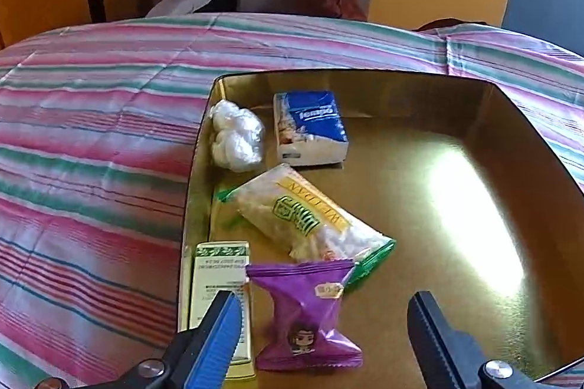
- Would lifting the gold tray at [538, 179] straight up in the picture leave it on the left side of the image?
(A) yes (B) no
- (B) no
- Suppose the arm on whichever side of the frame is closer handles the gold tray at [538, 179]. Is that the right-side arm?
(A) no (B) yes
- (B) yes
